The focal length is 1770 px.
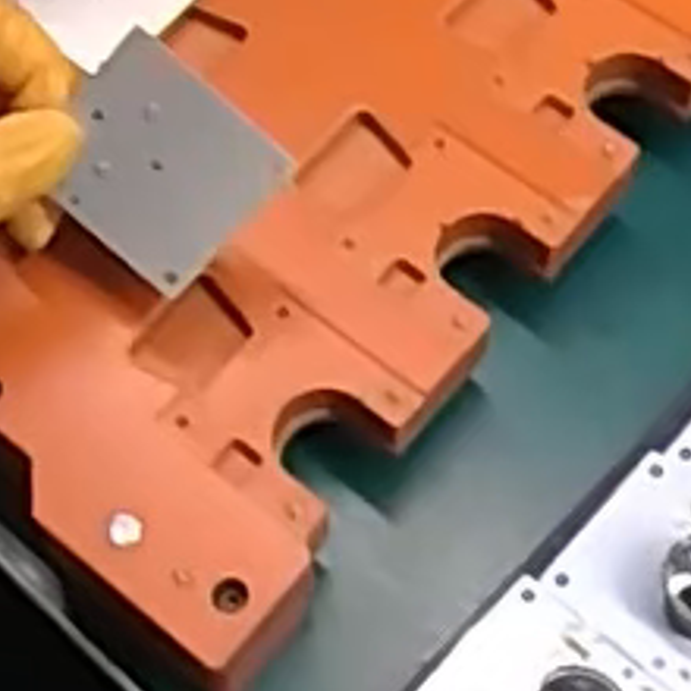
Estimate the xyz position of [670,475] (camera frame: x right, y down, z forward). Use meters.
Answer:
(0.078, 0.031, 0.433)

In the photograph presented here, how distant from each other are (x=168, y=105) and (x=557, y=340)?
12.6 centimetres

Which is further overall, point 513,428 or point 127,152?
point 513,428

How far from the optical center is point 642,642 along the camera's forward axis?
414 mm

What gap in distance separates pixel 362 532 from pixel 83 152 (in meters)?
0.117

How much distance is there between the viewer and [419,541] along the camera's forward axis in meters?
0.435

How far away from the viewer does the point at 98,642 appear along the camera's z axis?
42.4 cm

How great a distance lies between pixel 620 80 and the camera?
45.9cm

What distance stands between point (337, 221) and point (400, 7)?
0.209 ft

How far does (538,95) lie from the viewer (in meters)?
0.448

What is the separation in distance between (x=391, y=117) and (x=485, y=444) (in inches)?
3.35

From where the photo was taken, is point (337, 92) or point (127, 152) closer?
point (127, 152)

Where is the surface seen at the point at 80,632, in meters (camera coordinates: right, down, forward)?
(-0.064, 0.069, 0.430)

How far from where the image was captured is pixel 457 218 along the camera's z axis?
17.05 inches

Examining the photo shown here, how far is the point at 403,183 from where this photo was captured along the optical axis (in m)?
0.438

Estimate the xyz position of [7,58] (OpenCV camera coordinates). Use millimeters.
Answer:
(-75, -64, 389)

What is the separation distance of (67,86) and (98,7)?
7.4cm

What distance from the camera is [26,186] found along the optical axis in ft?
1.272

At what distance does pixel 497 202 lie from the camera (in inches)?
17.04

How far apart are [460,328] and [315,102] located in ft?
0.241
